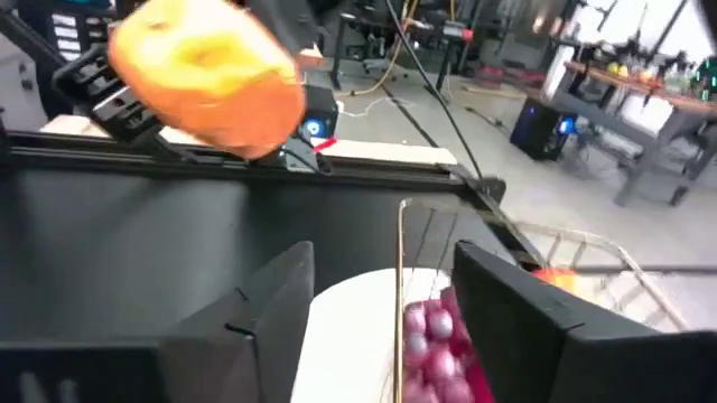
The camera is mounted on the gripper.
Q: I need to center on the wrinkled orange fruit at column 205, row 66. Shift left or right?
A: Left for the wrinkled orange fruit at column 205, row 66.
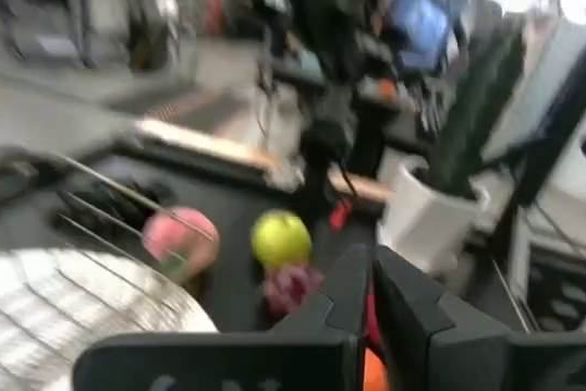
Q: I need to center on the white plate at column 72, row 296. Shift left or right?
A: Left for the white plate at column 72, row 296.
